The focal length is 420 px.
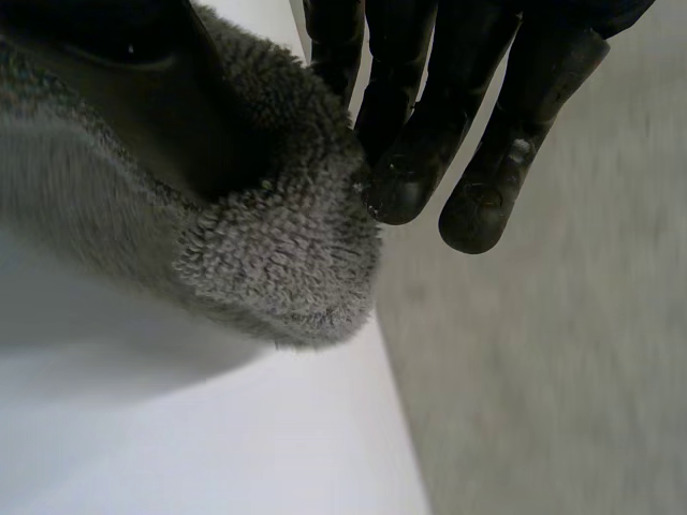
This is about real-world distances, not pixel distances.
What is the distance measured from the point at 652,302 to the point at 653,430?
0.163 metres

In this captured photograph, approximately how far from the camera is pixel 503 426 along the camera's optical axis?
59.4cm

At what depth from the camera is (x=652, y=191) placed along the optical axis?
54.0cm

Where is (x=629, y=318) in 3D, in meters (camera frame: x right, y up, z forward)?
(0.377, -0.084, 0.544)

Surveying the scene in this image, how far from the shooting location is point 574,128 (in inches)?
22.60

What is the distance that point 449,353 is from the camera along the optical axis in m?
0.624

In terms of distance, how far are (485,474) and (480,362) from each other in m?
0.161

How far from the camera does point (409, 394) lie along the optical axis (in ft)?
2.108

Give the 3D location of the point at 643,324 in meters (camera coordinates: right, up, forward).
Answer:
(0.391, -0.091, 0.538)

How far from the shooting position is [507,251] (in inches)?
23.61

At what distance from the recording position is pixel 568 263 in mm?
572

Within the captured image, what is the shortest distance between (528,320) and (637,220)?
0.619 feet

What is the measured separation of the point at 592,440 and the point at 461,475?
18.4 cm

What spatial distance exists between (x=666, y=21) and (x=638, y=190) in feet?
0.717

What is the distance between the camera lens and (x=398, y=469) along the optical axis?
570 millimetres

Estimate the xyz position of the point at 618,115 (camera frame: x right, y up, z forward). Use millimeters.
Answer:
(370, 184, 556)

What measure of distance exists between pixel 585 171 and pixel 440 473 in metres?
0.478

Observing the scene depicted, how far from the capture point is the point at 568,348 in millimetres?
569
